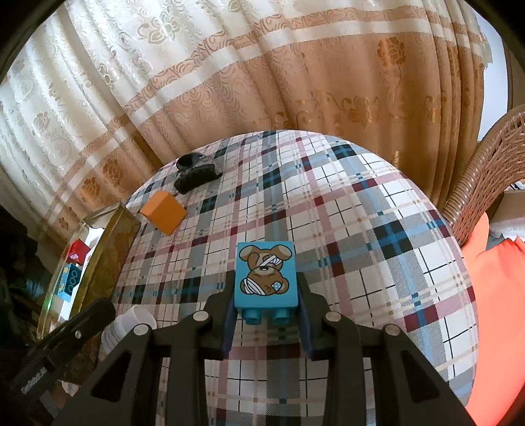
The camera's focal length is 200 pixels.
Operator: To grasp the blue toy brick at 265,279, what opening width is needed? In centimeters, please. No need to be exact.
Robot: 3
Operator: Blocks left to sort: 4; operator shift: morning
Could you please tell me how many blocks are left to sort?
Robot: There are 4 blocks left to sort.
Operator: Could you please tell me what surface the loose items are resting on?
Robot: They are on a table covered with a checked cloth.
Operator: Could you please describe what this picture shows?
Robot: A black gripper holds a blue toy brick with a cartoon dog on it above a cloth-covered table, with an orange block, a black object and a wooden container of small items further back.
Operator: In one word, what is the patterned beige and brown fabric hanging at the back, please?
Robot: Curtain
